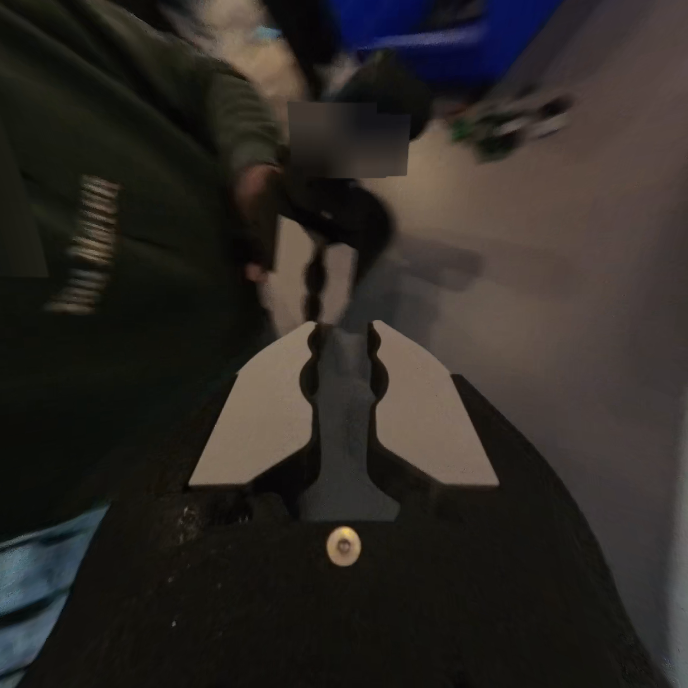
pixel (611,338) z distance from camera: 18.4 cm
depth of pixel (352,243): 22.6 cm
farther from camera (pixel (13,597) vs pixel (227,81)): pixel (13,597)
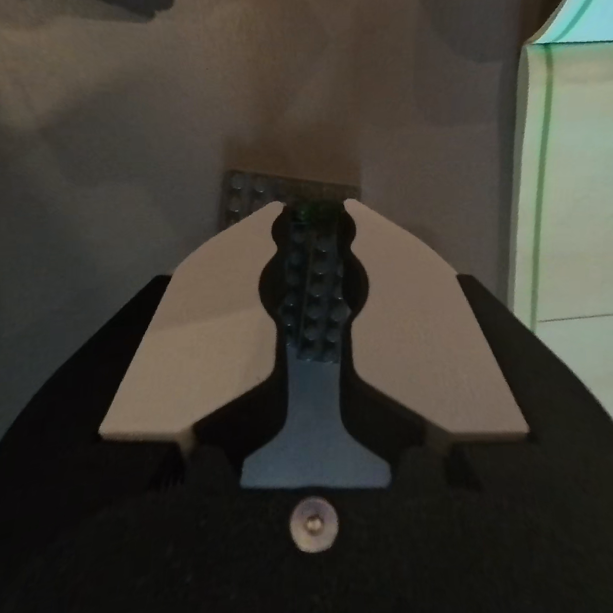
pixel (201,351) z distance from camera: 8.0 cm
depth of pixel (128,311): 8.7 cm
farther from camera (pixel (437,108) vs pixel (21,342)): pixel (21,342)
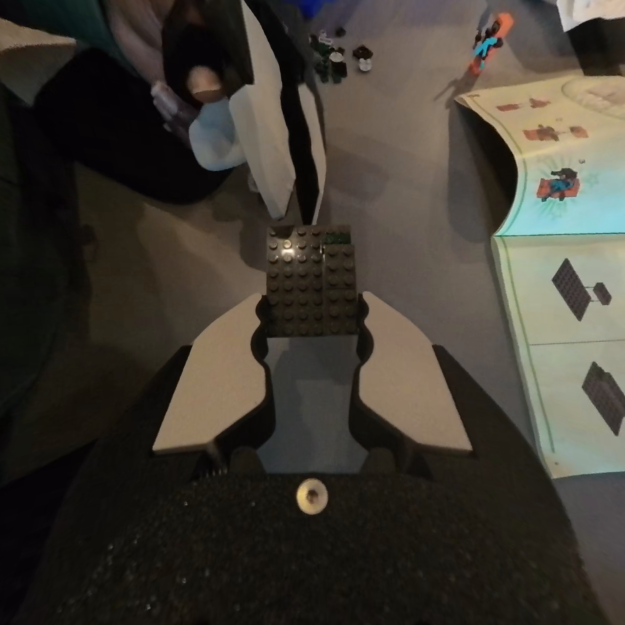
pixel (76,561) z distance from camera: 4.5 cm
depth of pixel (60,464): 17.1 cm
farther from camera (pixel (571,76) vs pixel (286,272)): pixel (571,76)
